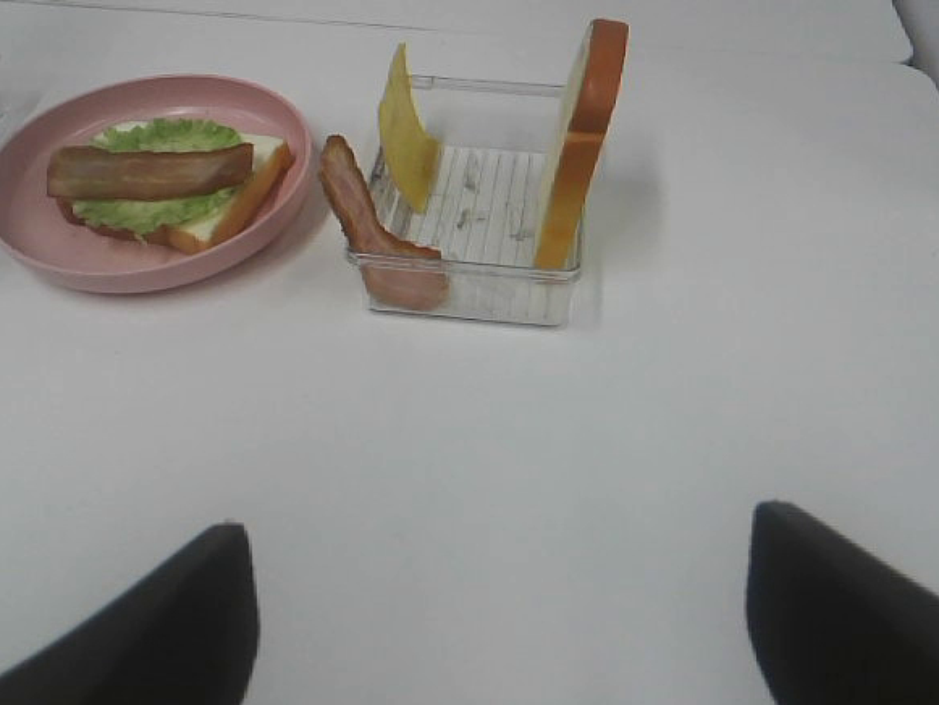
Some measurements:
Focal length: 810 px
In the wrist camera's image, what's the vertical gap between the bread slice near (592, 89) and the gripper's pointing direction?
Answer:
Up 2.1 inches
